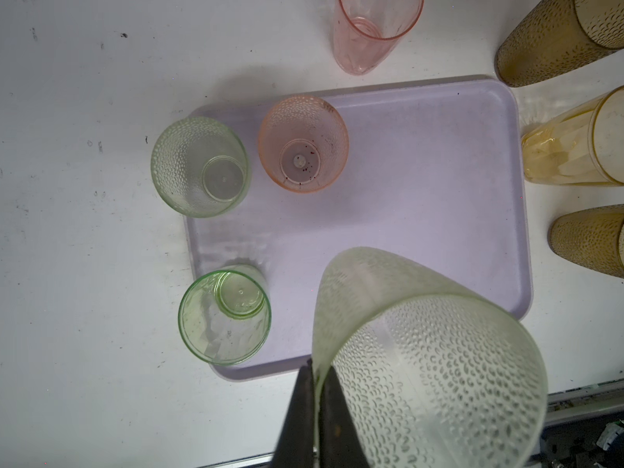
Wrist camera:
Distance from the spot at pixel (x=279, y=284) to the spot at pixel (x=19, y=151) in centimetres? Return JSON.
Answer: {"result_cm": 29.1}
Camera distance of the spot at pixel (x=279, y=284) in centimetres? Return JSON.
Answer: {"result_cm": 29.6}
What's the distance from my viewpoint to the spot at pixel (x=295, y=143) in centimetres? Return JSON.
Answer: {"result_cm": 28.4}
